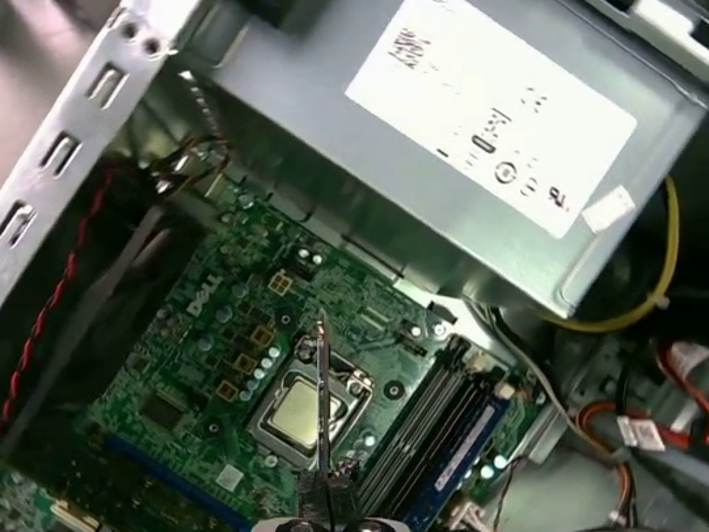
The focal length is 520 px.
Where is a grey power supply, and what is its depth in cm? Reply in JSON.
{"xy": [454, 139], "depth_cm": 15.4}
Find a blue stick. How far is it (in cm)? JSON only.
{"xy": [467, 443], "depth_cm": 28.3}
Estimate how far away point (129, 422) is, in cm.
29.8
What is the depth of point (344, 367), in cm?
29.7
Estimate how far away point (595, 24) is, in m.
0.15
